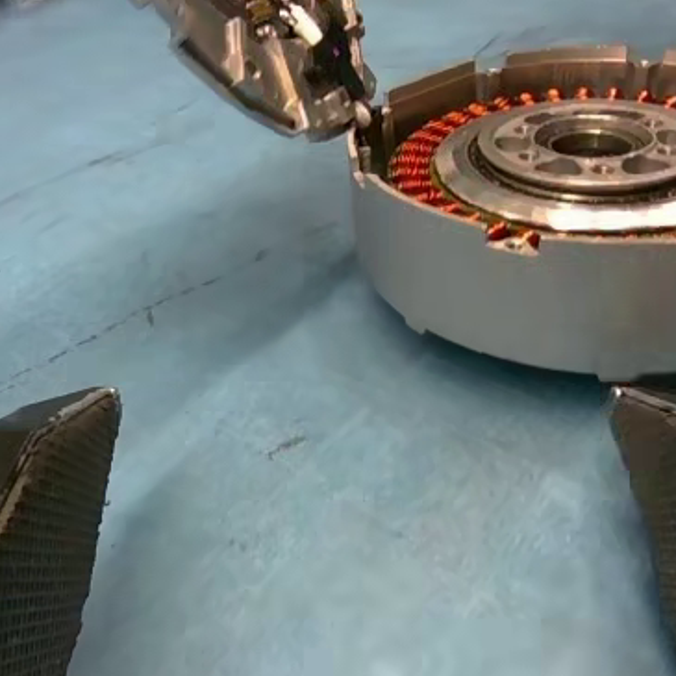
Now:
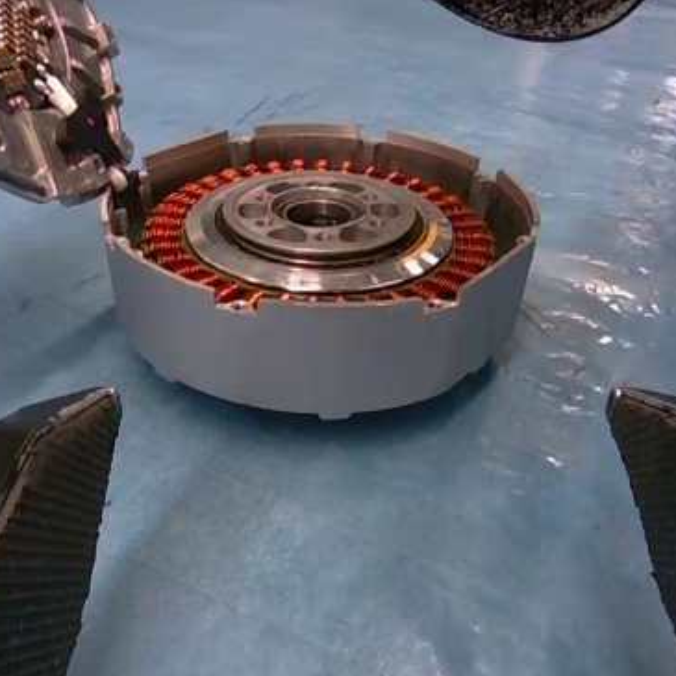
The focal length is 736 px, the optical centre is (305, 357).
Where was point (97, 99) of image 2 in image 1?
[340, 29]
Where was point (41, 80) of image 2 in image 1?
[286, 10]
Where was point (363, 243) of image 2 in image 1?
[653, 175]
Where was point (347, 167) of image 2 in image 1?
[614, 94]
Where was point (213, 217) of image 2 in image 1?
[467, 152]
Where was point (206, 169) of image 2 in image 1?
[449, 105]
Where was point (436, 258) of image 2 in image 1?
out of view
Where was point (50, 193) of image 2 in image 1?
[300, 125]
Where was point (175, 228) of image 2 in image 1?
[423, 166]
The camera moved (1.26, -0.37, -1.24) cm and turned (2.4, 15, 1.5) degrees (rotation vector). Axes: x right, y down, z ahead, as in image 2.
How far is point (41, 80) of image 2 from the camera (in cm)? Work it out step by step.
Match in image 1: (286, 10)
Lens distortion: small
With the camera's turn undone = (286, 10) rotated by (-2.4, -15, -1.5) degrees = (80, 36)
Disparity in y = 36 - 80 = -44 px
Pixels from centre = 36 - 357 = -321 px
Depth = (focal length × move down - pixels from centre × move ahead) / disparity = (736 × (-0.37) - (-321) × (-1.24)) / (-44) = (-272.32 - 398.04) / (-44) = -670.36 / (-44) = 15.2 cm
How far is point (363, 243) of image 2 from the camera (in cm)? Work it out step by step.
Match in image 1: (653, 175)
Lens distortion: small
With the camera's turn undone = (653, 175) rotated by (-2.4, -15, -1.5) degrees = (433, 215)
Disparity in x = 433 - 363 = 70 px
Pixels from centre = 433 - 305 = 128 px
Depth = (focal length × move right - pixels from centre × move ahead) / disparity = (736 × 1.26 - 128 × (-1.24)) / 70 = (927.36 - (-158.72)) / 70 = 1086.08 / 70 = 15.5 cm
